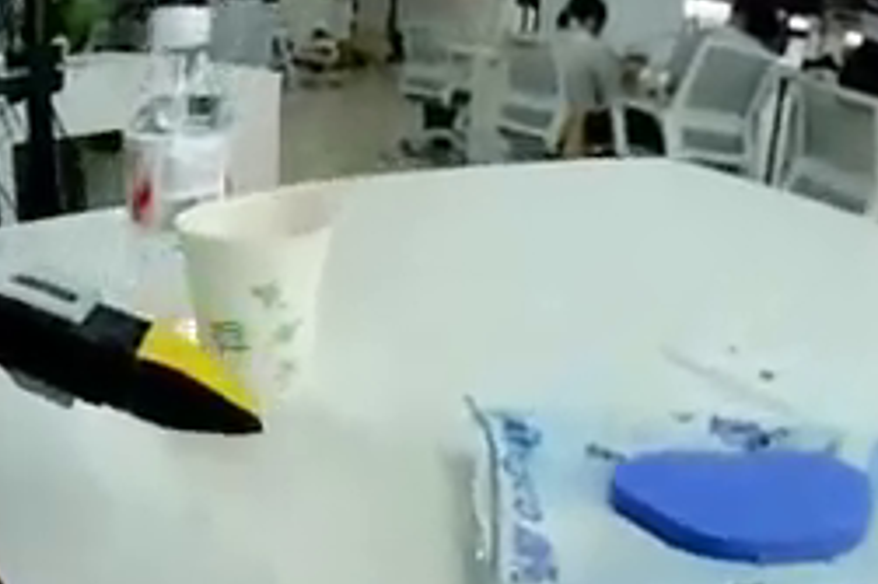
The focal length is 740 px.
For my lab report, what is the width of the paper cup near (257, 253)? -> 5.7 cm, roughly.
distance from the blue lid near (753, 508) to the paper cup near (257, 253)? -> I get 21.6 cm.
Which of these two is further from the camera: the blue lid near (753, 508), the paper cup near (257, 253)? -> I think the paper cup.
